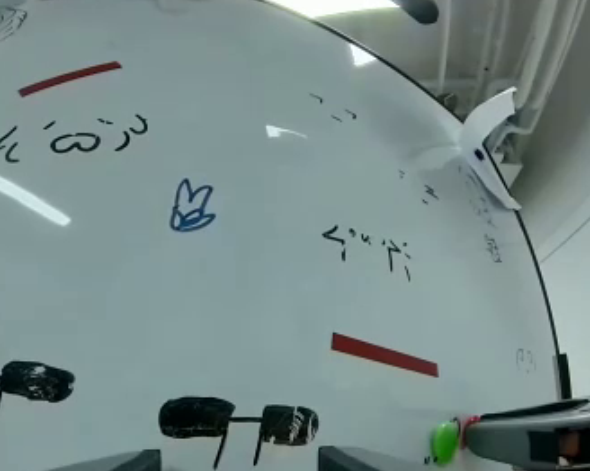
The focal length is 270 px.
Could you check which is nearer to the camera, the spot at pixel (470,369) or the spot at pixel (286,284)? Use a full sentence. Between the spot at pixel (470,369) and the spot at pixel (286,284), the one that comes first in depth is the spot at pixel (286,284).
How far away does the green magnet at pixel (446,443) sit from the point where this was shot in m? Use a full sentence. Looking through the camera, the green magnet at pixel (446,443) is about 0.147 metres away.
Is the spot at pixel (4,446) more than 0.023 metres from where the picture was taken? yes
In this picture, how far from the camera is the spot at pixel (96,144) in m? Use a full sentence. The camera depth at the spot at pixel (96,144) is 0.139 metres.
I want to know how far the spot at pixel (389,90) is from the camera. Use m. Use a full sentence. The photo places the spot at pixel (389,90) at a depth of 0.452 metres.
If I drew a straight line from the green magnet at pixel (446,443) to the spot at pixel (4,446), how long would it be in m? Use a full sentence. From the green magnet at pixel (446,443) to the spot at pixel (4,446) it is 0.256 metres.
